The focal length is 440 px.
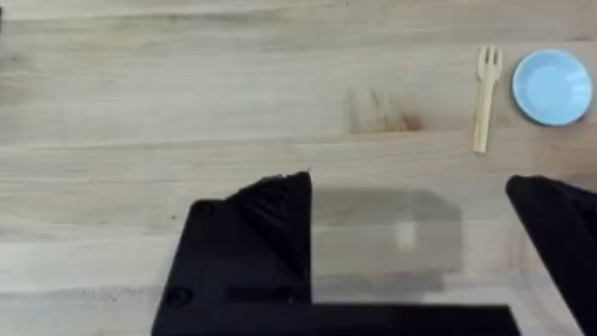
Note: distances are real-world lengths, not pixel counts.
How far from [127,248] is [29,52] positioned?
0.745 feet

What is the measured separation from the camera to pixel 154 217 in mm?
429

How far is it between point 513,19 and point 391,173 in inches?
8.28

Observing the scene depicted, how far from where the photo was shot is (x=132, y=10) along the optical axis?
1.497 feet

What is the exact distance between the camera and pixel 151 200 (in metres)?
0.431

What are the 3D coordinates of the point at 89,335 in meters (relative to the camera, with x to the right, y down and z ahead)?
(-0.195, 0.156, 0.418)

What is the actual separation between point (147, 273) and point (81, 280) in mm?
62

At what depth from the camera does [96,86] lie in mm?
446

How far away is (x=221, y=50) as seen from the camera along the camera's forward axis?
17.65 inches

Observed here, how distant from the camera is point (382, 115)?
1.431ft

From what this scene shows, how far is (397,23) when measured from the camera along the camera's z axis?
448mm

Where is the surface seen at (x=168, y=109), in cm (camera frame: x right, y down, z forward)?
(-13.1, -5.9, 44.2)

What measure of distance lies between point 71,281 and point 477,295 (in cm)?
38.6

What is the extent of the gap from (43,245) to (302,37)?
1.067ft

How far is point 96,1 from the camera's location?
1.504 ft

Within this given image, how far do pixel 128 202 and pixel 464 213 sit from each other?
32.8 cm

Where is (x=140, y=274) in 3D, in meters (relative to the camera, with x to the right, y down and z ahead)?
(-0.150, 0.101, 0.423)

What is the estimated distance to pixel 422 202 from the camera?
42.5 centimetres

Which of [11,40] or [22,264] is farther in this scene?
[11,40]
